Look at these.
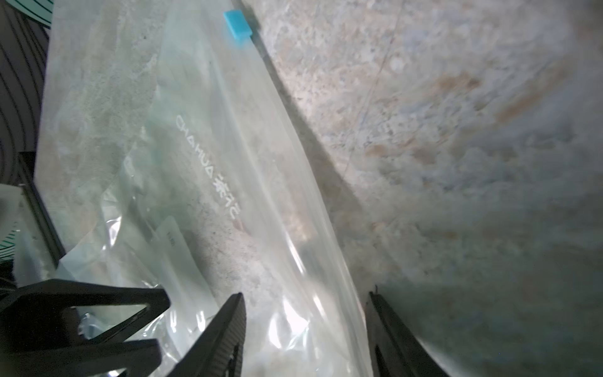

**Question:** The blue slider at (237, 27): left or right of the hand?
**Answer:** Left.

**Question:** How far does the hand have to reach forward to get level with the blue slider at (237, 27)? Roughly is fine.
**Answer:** 2 inches.

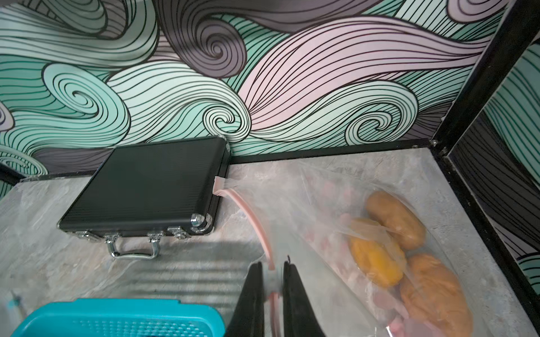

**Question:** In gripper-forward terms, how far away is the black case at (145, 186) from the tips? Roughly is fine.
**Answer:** 10 inches.

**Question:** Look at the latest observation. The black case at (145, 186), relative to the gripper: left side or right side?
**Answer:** Left.

